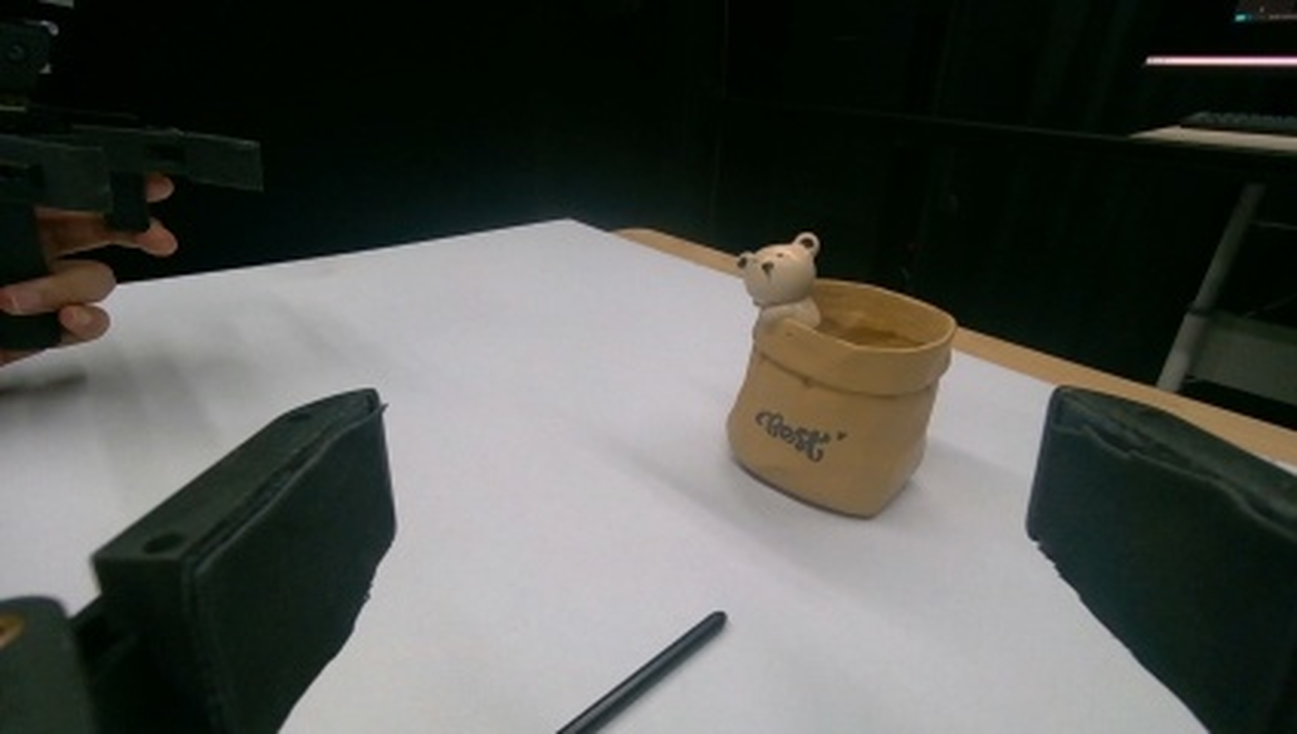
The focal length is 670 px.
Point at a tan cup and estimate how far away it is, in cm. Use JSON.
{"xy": [827, 426], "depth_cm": 25.7}
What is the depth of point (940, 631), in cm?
22.0
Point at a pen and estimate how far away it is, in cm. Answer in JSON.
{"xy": [659, 665], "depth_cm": 20.0}
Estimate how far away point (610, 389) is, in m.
0.371
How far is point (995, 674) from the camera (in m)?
0.205
